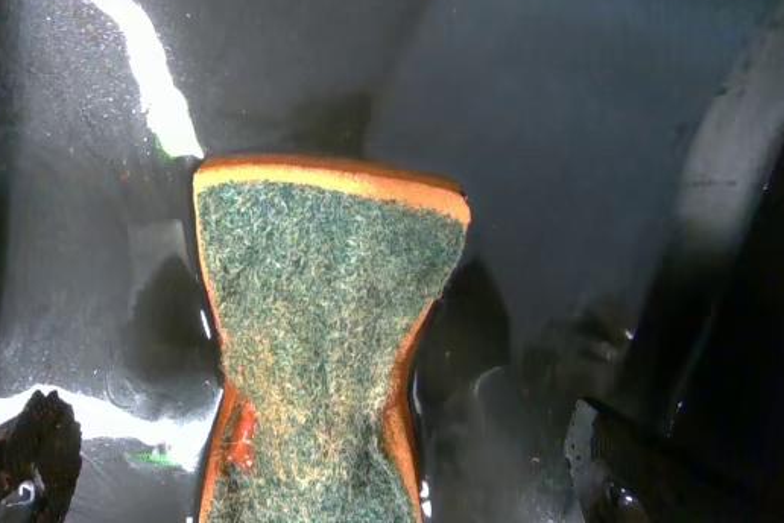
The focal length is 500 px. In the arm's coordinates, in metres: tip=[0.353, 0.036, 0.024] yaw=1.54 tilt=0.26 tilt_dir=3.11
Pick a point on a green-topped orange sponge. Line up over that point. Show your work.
Green-topped orange sponge: pixel (330, 326)
Spot straight below the gripper: (319, 417)
Offset right in the picture ≈ 0.002 m
Offset up in the picture ≈ 0.019 m
Picture right, in the arm's axes = (cos(yaw), sin(yaw)) = (cos(1.54), sin(1.54)) = (0.031, 1.000)
Picture up, in the arm's axes = (-sin(yaw), cos(yaw)) = (-1.000, 0.031)
Move = offset right × picture right + offset up × picture up = 0.002 × (0.031, 1.000) + 0.019 × (-1.000, 0.031) = (-0.019, 0.003) m
Goal = tip + move = (0.353, 0.036) + (-0.019, 0.003) = (0.334, 0.039) m
Length of the move = √((-0.019)² + 0.003²) = 0.019 m
Lined up before the move (within 0.02 m)? 0.019 < 0.02, so yes
